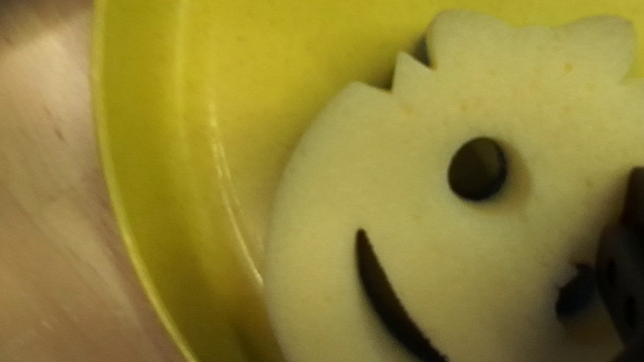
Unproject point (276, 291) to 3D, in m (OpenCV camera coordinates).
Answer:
(-0.010, 0.024, 0.162)

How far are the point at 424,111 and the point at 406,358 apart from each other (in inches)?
2.14

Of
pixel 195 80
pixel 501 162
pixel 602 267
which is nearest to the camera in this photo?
pixel 602 267

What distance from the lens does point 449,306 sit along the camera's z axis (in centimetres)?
15.6

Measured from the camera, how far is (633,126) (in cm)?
15.0

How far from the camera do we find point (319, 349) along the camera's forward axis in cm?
15.9

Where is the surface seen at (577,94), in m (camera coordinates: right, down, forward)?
(0.053, -0.018, 0.152)

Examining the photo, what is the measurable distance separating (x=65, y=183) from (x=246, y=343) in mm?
63

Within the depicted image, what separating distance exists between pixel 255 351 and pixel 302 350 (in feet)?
0.108

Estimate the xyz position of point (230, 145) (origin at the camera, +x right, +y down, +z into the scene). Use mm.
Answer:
(-23, -9, 190)

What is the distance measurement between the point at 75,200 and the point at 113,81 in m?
0.042

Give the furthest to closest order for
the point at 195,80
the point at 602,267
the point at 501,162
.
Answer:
the point at 195,80, the point at 501,162, the point at 602,267

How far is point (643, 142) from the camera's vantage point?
15.0 centimetres

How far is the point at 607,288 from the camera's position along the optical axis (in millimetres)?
142

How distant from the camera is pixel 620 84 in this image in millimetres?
151

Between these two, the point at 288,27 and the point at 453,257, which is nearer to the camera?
the point at 453,257

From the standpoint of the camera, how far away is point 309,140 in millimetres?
162

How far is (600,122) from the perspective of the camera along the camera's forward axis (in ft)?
0.496

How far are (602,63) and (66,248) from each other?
0.461ft

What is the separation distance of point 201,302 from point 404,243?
5.7 centimetres

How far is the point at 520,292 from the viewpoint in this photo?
15.4cm
